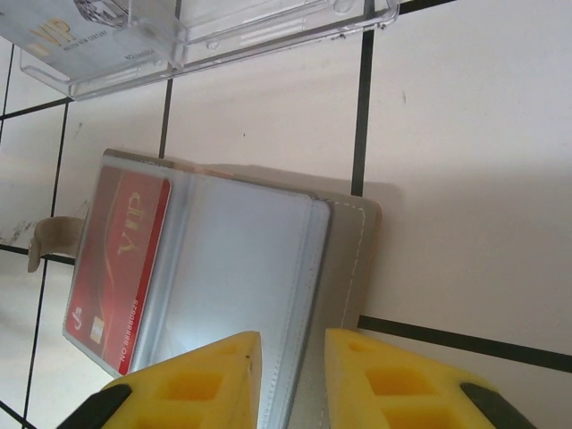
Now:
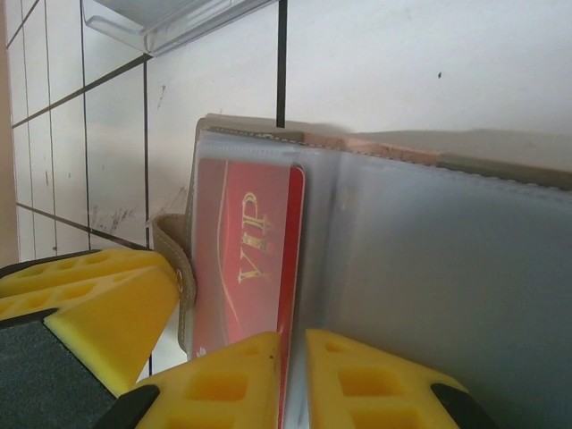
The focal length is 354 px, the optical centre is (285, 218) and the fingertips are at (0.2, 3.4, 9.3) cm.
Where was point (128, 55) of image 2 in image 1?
[52, 96]
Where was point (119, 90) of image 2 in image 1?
[39, 122]
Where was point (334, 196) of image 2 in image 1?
[186, 198]
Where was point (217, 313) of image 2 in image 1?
[97, 278]
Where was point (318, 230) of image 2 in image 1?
[175, 220]
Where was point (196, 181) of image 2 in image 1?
[97, 184]
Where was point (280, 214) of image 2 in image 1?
[153, 207]
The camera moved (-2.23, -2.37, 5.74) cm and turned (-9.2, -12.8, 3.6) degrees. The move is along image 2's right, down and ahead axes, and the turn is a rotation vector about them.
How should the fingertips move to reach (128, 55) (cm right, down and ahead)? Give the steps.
Same point in image 1: (52, 96)
Lens distortion: small
Corrected for the turn = (52, 96) rotated by (9.2, 12.8, -3.6) degrees = (134, 59)
Shift in x = 134 - 128 = 6 px, too small to triangulate
Depth by eye ≈ 19.2 cm
Right of the camera = (x - centre x) × depth / focal length = (128 - 285) × 19.2 / 354 = -8.5 cm
Down from the camera = (y - centre y) × depth / focal length = (55 - 218) × 19.2 / 354 = -8.8 cm
From the fingertips = (right, down, depth) - fingertips = (-8.5, -8.8, 19.2) - (0.2, 3.4, 9.3) = (-8.7, -12.2, 9.9) cm
Between the fingers? no
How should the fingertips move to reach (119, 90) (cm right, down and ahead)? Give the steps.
Same point in image 1: (39, 122)
Lens distortion: small
Corrected for the turn = (39, 122) rotated by (9.2, 12.8, -3.6) degrees = (127, 86)
Shift in x = 127 - 119 = 8 px, too small to triangulate
Depth by eye ≈ 20.3 cm
Right of the camera = (x - centre x) × depth / focal length = (119 - 285) × 20.3 / 354 = -9.5 cm
Down from the camera = (y - centre y) × depth / focal length = (90 - 218) × 20.3 / 354 = -7.3 cm
From the fingertips = (right, down, depth) - fingertips = (-9.5, -7.3, 20.3) - (0.2, 3.4, 9.3) = (-9.7, -10.7, 11.0) cm
Between the fingers? no
